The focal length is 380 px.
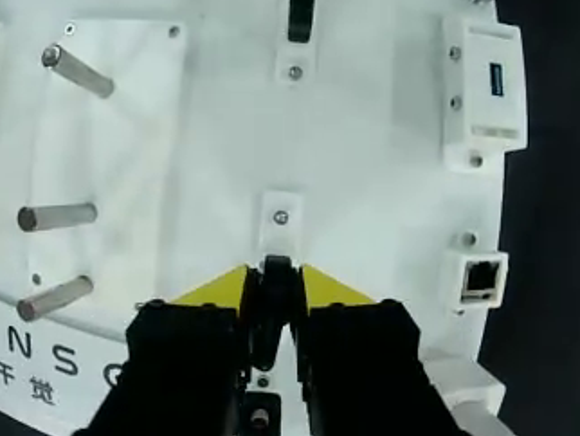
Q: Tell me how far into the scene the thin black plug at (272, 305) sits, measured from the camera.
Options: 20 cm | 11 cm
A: 11 cm
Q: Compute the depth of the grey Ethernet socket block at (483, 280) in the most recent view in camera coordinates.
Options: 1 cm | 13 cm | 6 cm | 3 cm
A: 13 cm
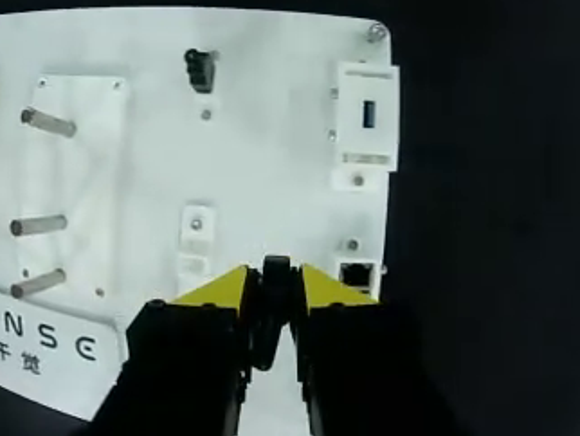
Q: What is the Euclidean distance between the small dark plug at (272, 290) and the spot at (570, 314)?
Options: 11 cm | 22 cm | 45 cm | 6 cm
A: 22 cm
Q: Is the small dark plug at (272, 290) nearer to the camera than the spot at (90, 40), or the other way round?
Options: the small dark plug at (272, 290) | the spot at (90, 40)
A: the small dark plug at (272, 290)
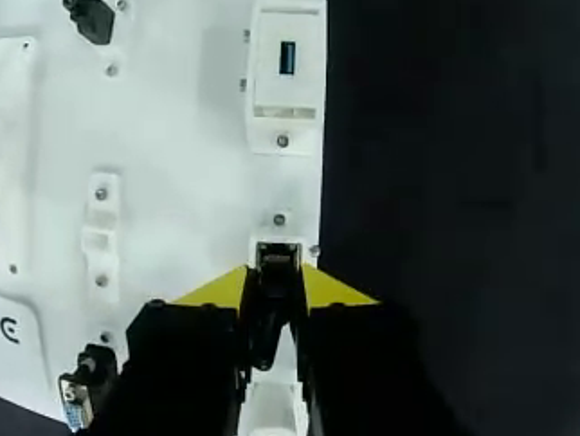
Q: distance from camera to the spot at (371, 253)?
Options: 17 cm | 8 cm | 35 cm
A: 17 cm
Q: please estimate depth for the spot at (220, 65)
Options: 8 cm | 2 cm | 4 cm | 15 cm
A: 15 cm
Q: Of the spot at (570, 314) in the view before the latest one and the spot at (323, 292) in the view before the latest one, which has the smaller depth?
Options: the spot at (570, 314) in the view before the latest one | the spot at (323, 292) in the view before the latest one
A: the spot at (323, 292) in the view before the latest one
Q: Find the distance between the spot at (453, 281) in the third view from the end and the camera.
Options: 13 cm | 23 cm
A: 13 cm
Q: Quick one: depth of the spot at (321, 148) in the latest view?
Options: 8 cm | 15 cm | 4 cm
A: 15 cm
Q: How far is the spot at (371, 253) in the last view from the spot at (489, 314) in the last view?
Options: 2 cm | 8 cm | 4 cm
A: 8 cm
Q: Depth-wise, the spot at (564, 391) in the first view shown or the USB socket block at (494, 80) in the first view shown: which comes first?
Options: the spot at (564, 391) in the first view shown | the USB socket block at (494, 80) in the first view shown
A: the USB socket block at (494, 80) in the first view shown
